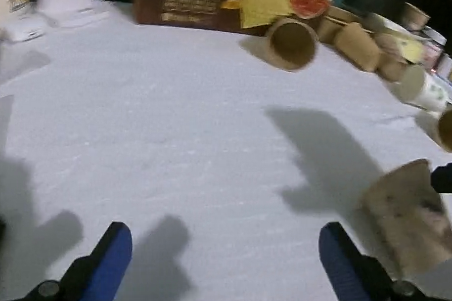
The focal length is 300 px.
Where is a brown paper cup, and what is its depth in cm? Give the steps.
Pixel: (292, 41)
Edge pixels: (265, 36), (315, 52)
Size in the image = √((315 - 265)² + (52 - 36)²) = 52 px
Physical size ≈ 7.5 cm
Distance from the camera = focal length × physical size / size in the image = 300 × 7.5 / 52 = 43.3 cm
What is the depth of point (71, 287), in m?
0.073
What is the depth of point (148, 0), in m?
0.387
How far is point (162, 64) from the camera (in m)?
0.339
